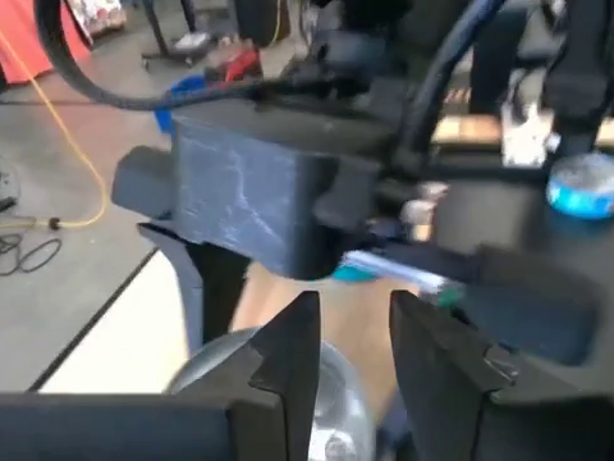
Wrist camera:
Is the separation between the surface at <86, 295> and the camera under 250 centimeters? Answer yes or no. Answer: yes
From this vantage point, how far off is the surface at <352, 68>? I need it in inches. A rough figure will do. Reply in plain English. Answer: In this image, the depth of the surface at <352, 68> is roughly 6 inches.
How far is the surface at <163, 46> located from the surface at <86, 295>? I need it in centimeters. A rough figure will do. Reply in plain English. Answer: The distance from the surface at <163, 46> to the surface at <86, 295> is 277 centimeters.
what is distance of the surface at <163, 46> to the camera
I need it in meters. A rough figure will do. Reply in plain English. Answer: In this image, the depth of the surface at <163, 46> is roughly 3.69 meters.
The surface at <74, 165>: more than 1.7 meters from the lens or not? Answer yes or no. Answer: yes
